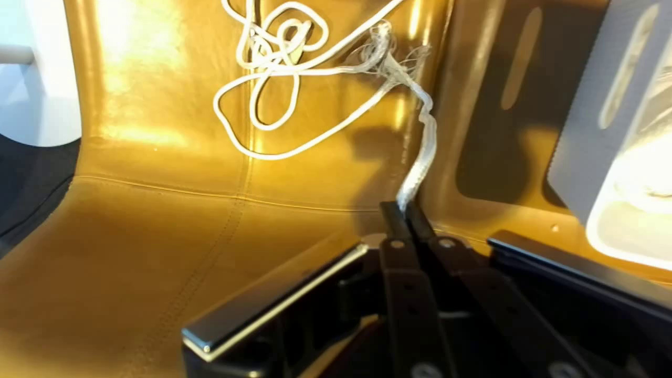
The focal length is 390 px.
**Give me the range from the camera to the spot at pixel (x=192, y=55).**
0.453 m

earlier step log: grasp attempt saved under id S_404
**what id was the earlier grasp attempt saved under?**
the grasp attempt was saved under id S_404.

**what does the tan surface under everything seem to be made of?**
it looks like leather or a leather-like material.

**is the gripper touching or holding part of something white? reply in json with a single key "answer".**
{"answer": "yes"}

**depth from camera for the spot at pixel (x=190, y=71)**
0.459 m

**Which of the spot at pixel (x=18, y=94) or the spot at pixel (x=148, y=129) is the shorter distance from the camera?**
The spot at pixel (x=148, y=129)

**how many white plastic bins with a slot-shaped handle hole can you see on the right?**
just one

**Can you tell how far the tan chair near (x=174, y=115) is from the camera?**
0.475 m

